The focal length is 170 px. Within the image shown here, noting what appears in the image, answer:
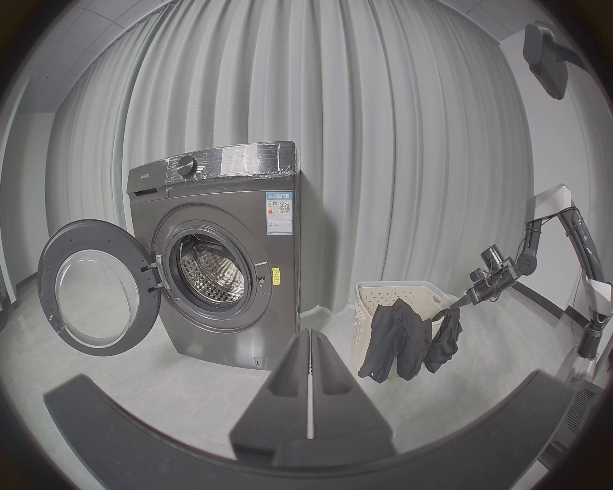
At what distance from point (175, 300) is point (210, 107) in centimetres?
104.4

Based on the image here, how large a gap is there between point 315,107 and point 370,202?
1.913 ft

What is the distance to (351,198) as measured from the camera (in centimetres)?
82.8

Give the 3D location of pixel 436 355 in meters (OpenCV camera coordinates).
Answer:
(0.476, 0.407, 0.432)

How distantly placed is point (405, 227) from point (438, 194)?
0.302 metres

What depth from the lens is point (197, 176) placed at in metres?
0.379

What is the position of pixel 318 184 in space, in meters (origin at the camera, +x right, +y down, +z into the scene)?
(0.064, -0.312, 0.831)

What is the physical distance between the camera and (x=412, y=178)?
30.45 inches

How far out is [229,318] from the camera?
0.521 metres

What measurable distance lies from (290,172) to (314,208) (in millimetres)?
477

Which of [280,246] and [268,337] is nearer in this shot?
[280,246]

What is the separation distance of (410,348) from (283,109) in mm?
1194

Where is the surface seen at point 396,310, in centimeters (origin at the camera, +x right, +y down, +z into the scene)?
(26.4, 19.5, 42.9)

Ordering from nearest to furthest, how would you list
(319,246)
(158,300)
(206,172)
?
(206,172), (158,300), (319,246)

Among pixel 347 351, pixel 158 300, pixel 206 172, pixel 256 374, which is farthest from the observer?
pixel 347 351

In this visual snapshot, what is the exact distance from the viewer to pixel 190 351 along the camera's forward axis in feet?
1.916

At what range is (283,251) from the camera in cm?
44.9

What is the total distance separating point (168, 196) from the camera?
1.307 ft

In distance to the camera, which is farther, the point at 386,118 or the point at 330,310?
the point at 330,310

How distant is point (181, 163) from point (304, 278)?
785mm

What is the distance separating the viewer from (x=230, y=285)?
0.734 m

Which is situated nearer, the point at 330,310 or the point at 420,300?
the point at 420,300

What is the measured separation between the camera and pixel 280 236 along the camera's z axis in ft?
1.434
